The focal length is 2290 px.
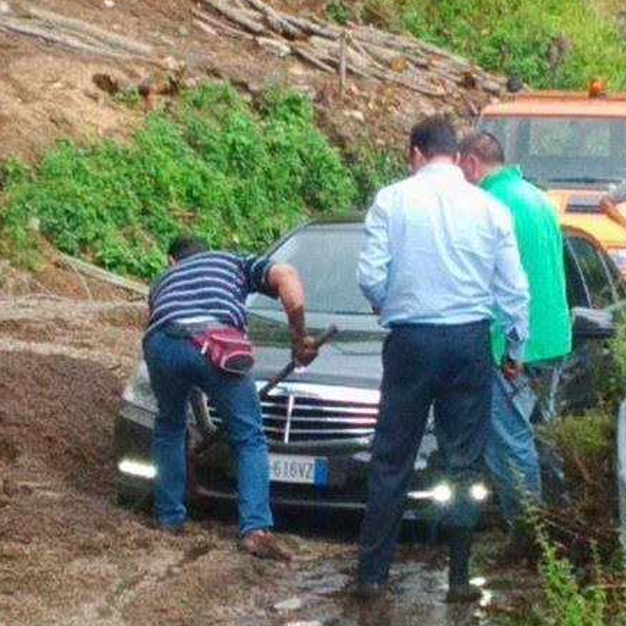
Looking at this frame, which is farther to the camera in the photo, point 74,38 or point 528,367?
point 74,38

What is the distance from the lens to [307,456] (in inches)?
439

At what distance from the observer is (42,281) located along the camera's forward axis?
19.4 m

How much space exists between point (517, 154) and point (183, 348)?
31.5ft

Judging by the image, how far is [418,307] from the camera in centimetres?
943

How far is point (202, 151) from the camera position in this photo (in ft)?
78.0

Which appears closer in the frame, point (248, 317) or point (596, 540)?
point (596, 540)

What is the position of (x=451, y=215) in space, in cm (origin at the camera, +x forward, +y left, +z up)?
(953, -57, 41)

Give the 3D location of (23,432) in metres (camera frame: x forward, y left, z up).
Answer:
(12.40, 1.57, -0.65)

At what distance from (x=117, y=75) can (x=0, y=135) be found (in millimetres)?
2979

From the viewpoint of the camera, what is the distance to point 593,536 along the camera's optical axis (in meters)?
9.20

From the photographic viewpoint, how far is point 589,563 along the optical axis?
9198 mm

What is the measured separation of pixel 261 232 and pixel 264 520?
41.8 feet

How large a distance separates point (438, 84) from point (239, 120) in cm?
561

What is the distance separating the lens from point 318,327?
1234 cm

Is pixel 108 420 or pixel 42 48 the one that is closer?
pixel 108 420

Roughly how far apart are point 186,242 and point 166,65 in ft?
47.2

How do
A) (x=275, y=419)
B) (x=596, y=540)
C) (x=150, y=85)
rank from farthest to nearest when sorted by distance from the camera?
(x=150, y=85) > (x=275, y=419) > (x=596, y=540)

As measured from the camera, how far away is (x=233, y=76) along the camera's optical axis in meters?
26.0

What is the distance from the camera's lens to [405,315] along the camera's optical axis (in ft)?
31.0

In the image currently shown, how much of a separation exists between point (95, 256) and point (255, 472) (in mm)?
10296

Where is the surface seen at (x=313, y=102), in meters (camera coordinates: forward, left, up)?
(26.74, 0.00, 2.45)

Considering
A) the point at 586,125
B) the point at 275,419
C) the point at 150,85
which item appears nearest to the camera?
the point at 275,419
